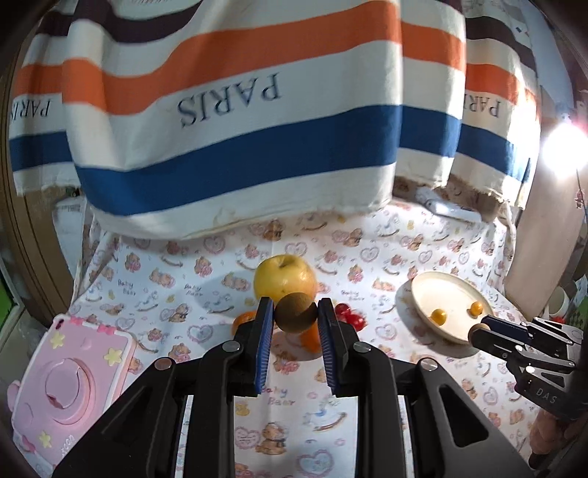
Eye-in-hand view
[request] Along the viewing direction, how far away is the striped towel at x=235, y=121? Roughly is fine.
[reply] about 23 centimetres
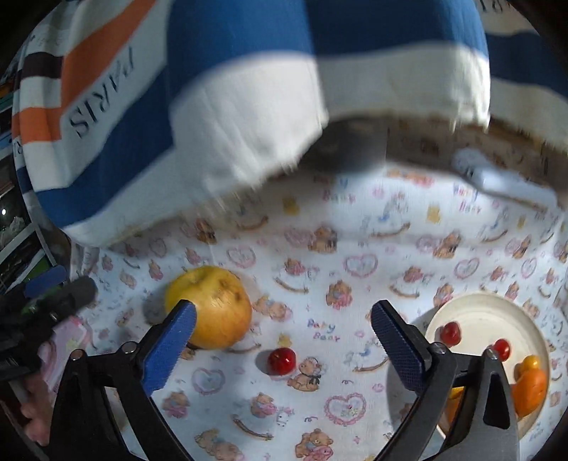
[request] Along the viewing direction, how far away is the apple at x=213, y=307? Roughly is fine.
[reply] about 18 centimetres
